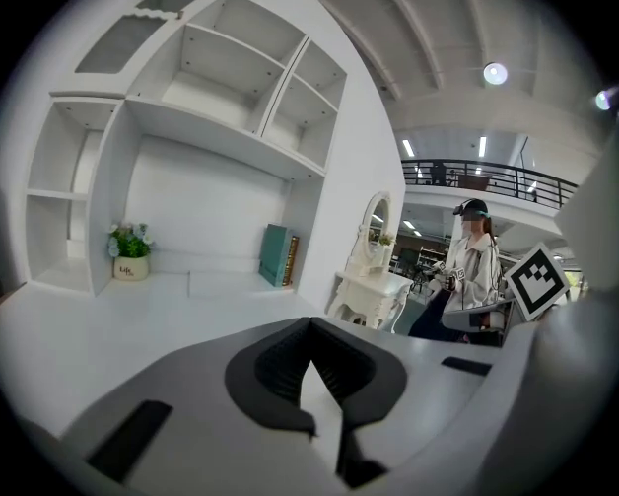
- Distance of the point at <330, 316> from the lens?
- 121.2cm.
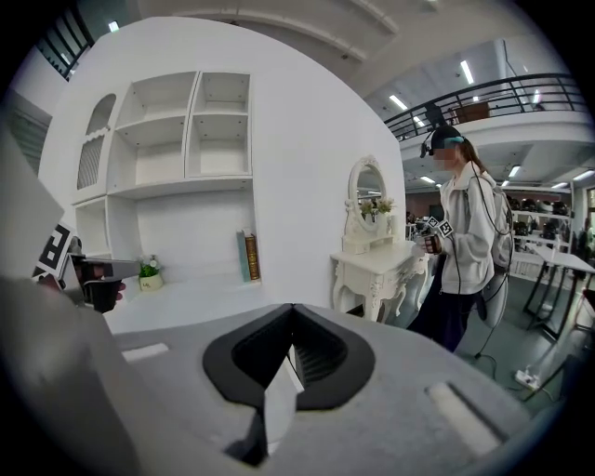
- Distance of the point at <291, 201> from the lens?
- 91.5cm.
